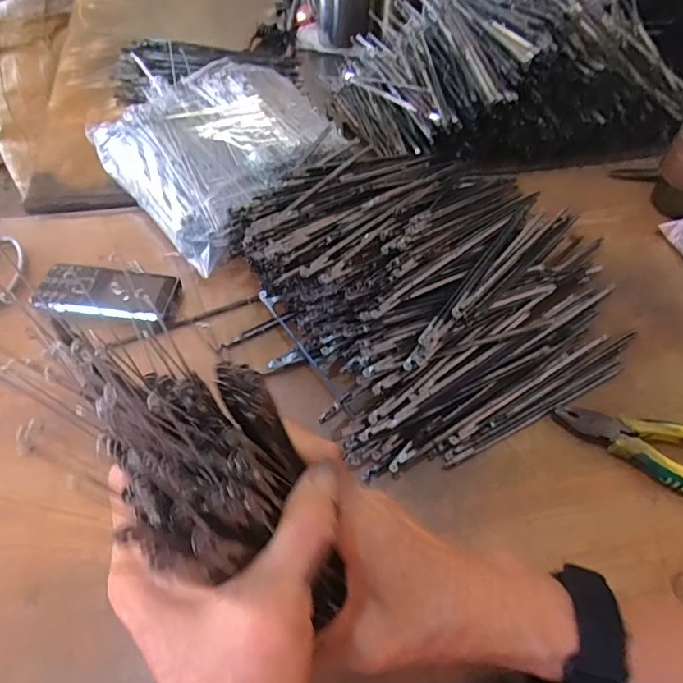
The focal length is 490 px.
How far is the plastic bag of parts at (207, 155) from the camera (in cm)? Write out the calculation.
Opposite edges: (142, 209), (286, 77)
Actual size ≈ 20.7 cm
Apparent size = √((286 - 142)² + (209 - 77)²) = 195 px
Depth = focal length × actual size / apparent size = 490 × 20.7 / 195 = 52.0 cm
